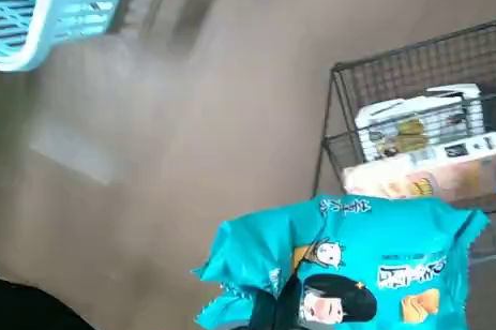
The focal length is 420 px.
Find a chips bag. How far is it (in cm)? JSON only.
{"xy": [380, 264], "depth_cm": 15.0}
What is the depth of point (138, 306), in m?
0.80
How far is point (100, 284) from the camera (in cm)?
80.1
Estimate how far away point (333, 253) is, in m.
0.15
